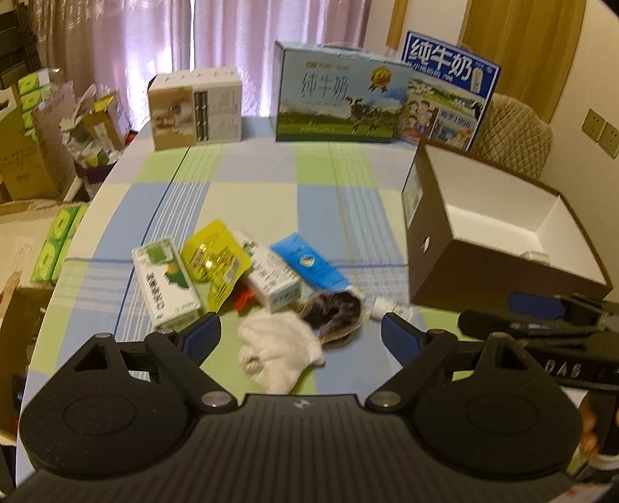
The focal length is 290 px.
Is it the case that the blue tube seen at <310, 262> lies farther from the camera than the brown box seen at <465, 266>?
yep
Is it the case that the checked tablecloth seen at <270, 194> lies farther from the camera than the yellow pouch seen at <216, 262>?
yep
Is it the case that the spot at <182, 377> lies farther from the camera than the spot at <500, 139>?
nope
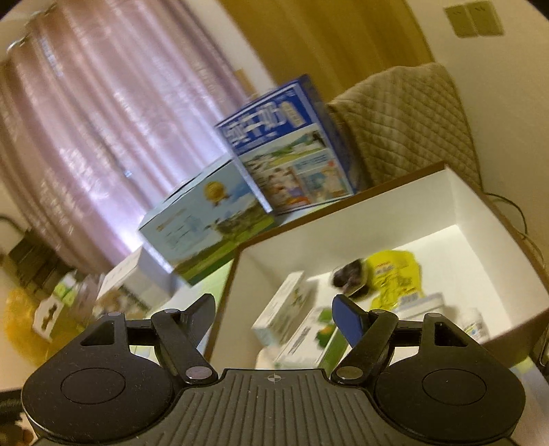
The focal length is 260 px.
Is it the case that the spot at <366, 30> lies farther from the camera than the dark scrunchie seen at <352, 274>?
yep
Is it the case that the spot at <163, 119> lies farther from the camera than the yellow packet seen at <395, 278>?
yep
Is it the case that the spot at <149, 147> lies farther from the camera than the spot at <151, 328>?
yep
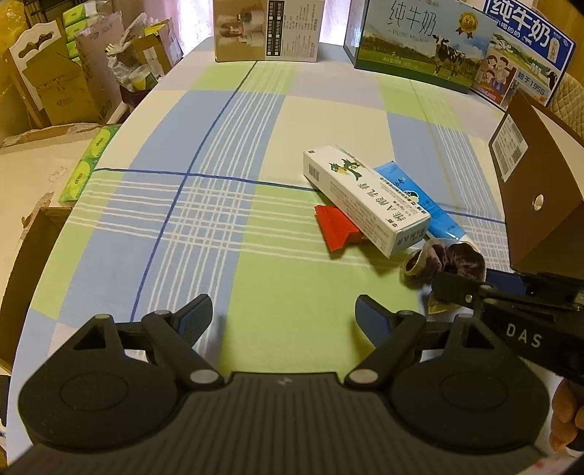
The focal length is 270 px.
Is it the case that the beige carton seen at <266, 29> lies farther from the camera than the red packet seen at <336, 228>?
yep
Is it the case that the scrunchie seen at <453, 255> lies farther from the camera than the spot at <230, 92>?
nope
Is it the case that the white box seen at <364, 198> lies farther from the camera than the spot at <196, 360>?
yep
